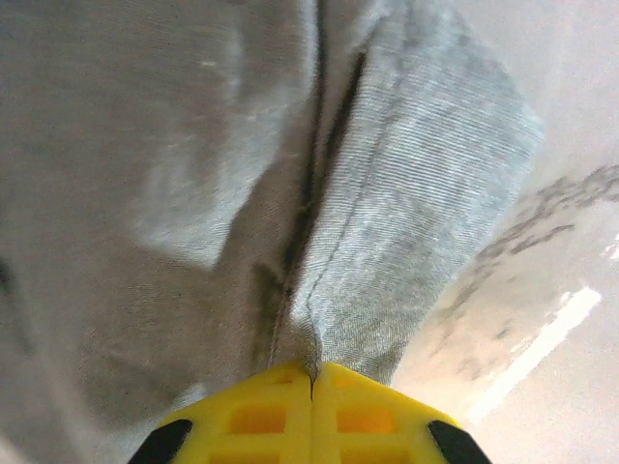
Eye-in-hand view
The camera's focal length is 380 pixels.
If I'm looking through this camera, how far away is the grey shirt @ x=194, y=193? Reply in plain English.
The depth is 3.8 inches.
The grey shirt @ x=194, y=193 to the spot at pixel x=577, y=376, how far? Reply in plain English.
My estimate is 4.1 inches.
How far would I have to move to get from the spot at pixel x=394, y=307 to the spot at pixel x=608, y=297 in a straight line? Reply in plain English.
The distance is about 1.8 inches.
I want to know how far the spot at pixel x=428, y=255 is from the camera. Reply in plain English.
Approximately 3.4 inches.
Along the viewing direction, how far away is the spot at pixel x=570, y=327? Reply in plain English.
Estimated at 3.4 inches.
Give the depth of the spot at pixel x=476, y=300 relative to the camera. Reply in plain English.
Depth: 3.6 inches.
